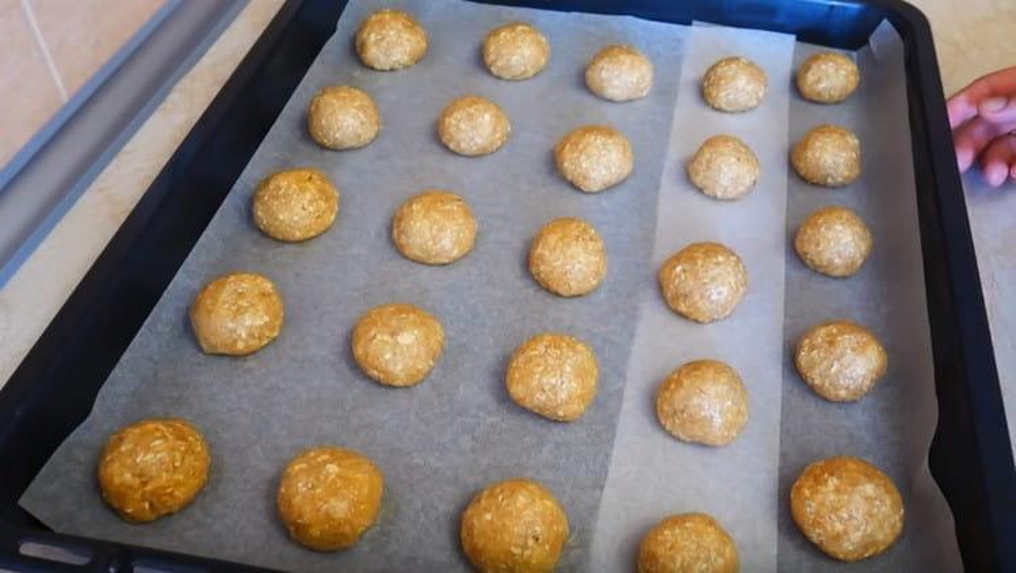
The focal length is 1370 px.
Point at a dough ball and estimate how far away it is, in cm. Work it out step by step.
Position in the image: (153, 469)
Endpoints: (103, 495), (205, 442)
Span in the image = √((205 − 103)² + (495 − 442)²) = 115 px
Actual span ≈ 4.2 cm
Depth = focal length × actual span ÷ span in the image = 1370 × 4.2 ÷ 115 = 50.0 cm
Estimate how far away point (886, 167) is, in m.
0.616
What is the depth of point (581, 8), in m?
0.691
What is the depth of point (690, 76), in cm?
67.1
